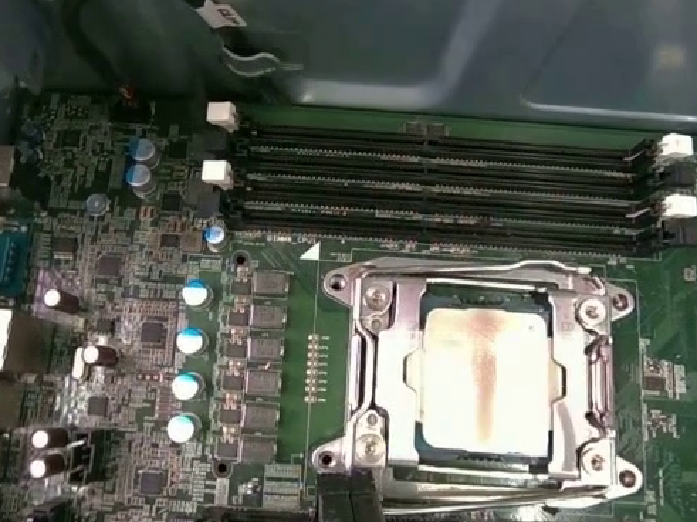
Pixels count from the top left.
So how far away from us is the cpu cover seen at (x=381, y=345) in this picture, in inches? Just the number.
6.9
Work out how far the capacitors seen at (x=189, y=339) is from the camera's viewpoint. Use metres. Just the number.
0.168
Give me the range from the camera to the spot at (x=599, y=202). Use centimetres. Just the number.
19.7
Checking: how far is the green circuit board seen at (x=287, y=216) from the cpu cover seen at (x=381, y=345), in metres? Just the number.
0.052
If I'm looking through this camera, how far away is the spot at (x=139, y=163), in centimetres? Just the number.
18.2
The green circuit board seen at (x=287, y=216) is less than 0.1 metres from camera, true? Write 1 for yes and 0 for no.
0
